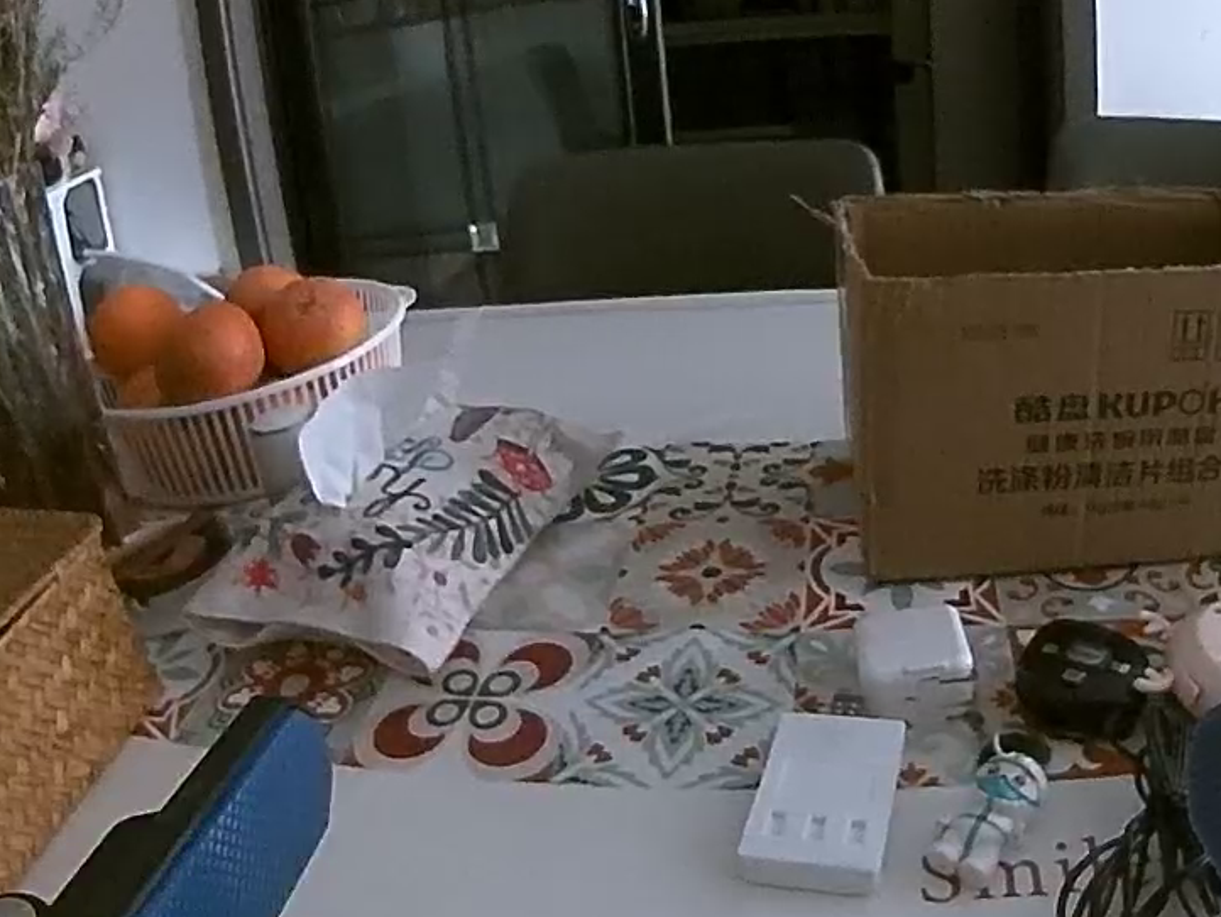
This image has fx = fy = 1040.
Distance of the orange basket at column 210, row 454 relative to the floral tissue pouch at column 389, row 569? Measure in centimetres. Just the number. 23.2
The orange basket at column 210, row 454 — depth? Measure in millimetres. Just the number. 576
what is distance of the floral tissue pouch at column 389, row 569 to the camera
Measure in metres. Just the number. 0.431
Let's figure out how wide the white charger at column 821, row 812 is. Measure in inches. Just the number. 1.8
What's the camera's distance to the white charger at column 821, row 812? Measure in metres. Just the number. 0.341
